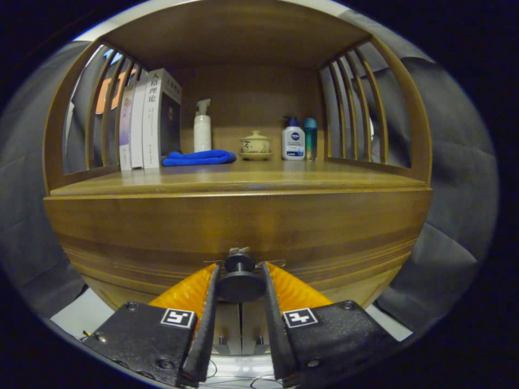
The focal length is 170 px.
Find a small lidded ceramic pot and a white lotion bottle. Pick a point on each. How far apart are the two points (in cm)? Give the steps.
Small lidded ceramic pot: at (255, 145), depth ≈ 39.7 cm
White lotion bottle: at (293, 139), depth ≈ 43.3 cm
Offset in the image plane ≈ 11.2 cm
Depth offset = 43.3 - 39.7 = 3.6 cm
Distance = √(offset in the image plane² + depth offset²) = √(11.2² + 3.6²) = 11.8 cm
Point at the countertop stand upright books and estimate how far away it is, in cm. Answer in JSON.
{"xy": [146, 121], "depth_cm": 28.5}
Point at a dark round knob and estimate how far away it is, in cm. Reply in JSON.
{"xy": [239, 279], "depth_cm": 10.7}
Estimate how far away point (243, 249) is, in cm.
14.0
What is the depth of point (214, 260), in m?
0.14
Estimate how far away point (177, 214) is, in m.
0.13
